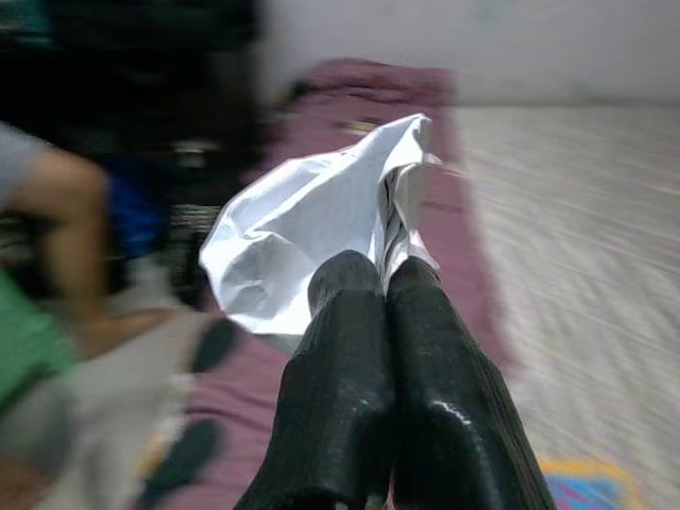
- The crumpled white paper at pixel (x=308, y=228) — depth? Give it in inches. Digits only.
= 4.7
- Which one is farther, camera-wise: the surface at (x=201, y=451) or the surface at (x=96, y=335)?
= surface at (x=96, y=335)
- Compare the depth of the surface at (x=240, y=301) and the surface at (x=81, y=265); which is closer to the camera?
= surface at (x=240, y=301)
- Please tell me the depth of the surface at (x=591, y=491) as seen from the camera. Give it in inches. Digits only.
= 14.6
- I want to know how far the surface at (x=41, y=435) is from the camera. Give it in inches. Digits only.
= 32.8
- Find the distance between the surface at (x=41, y=435) and the crumpled white paper at pixel (x=308, y=228). Give it in inches. Digits only.
= 38.6
- Please estimate how far the surface at (x=27, y=24) lies from the surface at (x=201, y=451). Give it in inches. Digits only.
= 38.1
- How far away does the surface at (x=27, y=24) sit from the point where this was shot? Give it in inches. Digits only.
= 35.1
